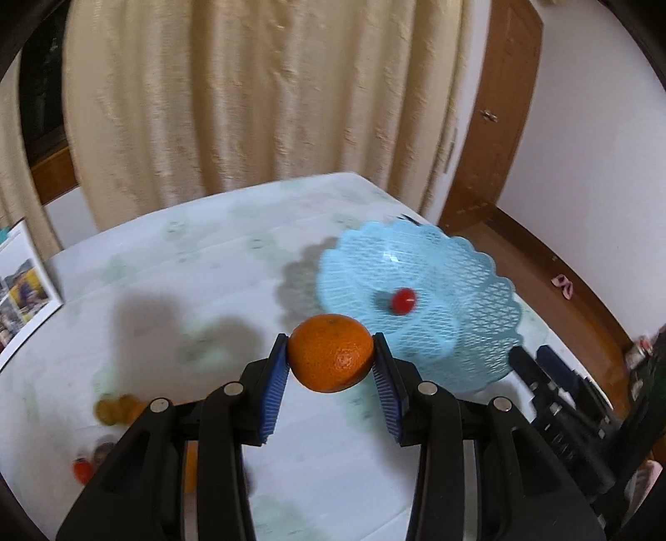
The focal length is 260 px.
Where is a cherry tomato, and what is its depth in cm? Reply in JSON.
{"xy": [403, 301], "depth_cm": 24.6}
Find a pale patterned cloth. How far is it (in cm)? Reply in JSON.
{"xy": [187, 266], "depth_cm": 28.8}
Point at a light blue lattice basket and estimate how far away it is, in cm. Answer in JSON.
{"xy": [454, 291], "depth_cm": 28.4}
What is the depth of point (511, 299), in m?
0.227
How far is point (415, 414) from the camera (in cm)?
6.5
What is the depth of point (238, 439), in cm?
5.8
